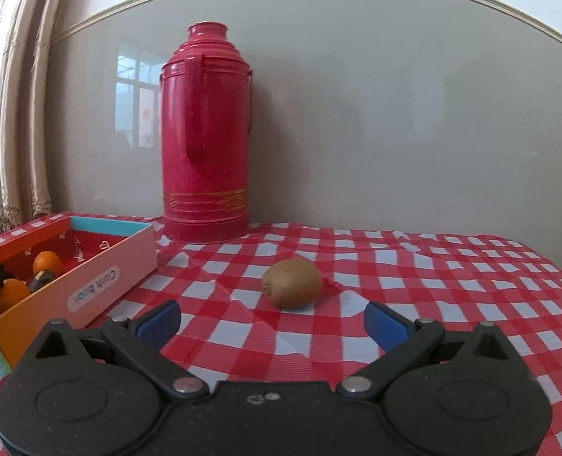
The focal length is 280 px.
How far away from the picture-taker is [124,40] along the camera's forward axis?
1.643ft

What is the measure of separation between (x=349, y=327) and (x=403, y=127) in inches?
15.83

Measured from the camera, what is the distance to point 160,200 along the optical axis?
587 millimetres

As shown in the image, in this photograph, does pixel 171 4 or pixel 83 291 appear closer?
pixel 83 291

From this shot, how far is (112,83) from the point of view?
0.53 meters

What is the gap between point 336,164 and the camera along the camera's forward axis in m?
0.51

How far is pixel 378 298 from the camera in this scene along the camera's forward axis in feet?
0.93

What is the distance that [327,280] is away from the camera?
310 mm

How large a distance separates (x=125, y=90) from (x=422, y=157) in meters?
0.65

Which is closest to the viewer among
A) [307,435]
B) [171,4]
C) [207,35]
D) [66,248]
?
[307,435]

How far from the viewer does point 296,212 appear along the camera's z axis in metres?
0.55

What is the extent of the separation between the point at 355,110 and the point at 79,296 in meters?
0.50

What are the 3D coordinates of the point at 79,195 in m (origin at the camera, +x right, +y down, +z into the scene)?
(-0.538, -0.093, 0.624)

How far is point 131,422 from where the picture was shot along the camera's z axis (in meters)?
0.04

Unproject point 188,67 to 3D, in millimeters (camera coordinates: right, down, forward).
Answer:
(-120, -211, 318)

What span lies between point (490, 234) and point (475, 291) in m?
0.30

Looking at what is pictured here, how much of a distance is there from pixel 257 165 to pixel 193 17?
37.1 centimetres

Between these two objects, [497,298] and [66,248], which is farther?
[66,248]

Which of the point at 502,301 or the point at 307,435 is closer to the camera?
the point at 307,435

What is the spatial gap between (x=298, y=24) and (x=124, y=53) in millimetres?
411

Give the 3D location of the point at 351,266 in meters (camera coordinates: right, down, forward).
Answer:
(0.090, 0.048, 0.354)

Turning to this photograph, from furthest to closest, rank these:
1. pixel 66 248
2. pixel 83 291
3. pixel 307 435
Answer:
pixel 66 248 → pixel 83 291 → pixel 307 435

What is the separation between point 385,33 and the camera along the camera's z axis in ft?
1.40
